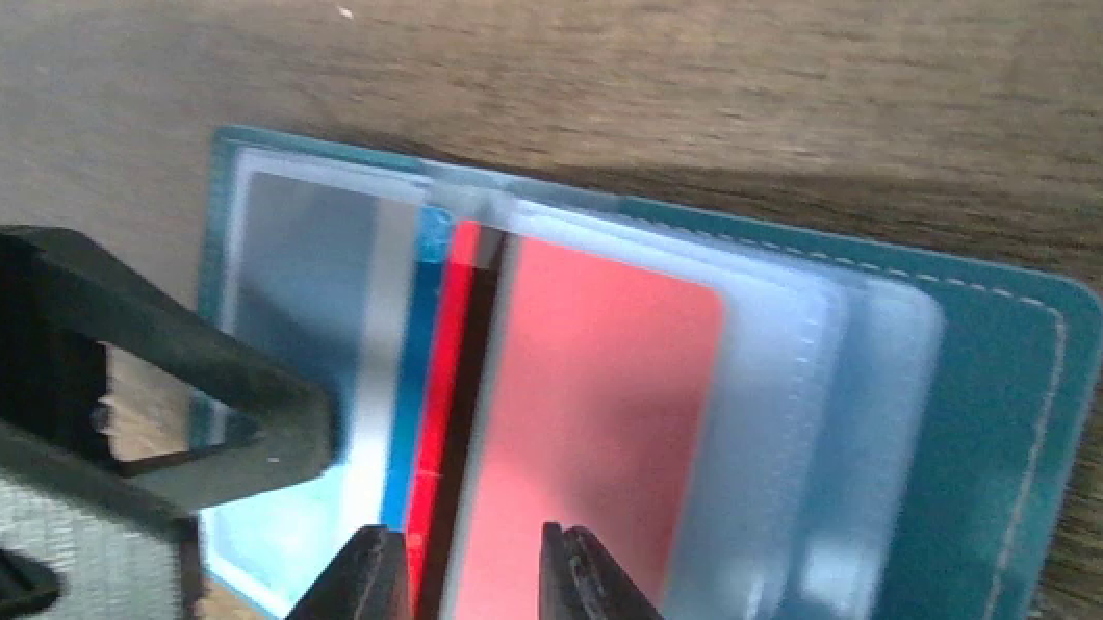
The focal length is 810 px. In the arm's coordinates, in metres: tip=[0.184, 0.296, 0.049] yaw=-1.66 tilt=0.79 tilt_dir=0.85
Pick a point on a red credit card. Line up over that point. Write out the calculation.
Red credit card: at (600, 410)
Where the gripper would land: (574, 531)
Gap right in the picture ≈ 0.004 m
Gap up in the picture ≈ 0.017 m
Picture right, in the arm's axes = (cos(yaw), sin(yaw)) = (cos(-1.66), sin(-1.66)) = (-0.089, -0.996)
Picture up, in the arm's axes = (-sin(yaw), cos(yaw)) = (0.996, -0.089)
Move = gap right · picture right + gap up · picture up = 0.004 · (-0.089, -0.996) + 0.017 · (0.996, -0.089) = (0.017, -0.005) m
Goal = tip + move = (0.184, 0.296) + (0.017, -0.005) = (0.201, 0.291) m
Length of the move = √(0.017² + (-0.005)²) = 0.018 m
Already lined up (within 0.02 m)? 0.018 < 0.02, so yes
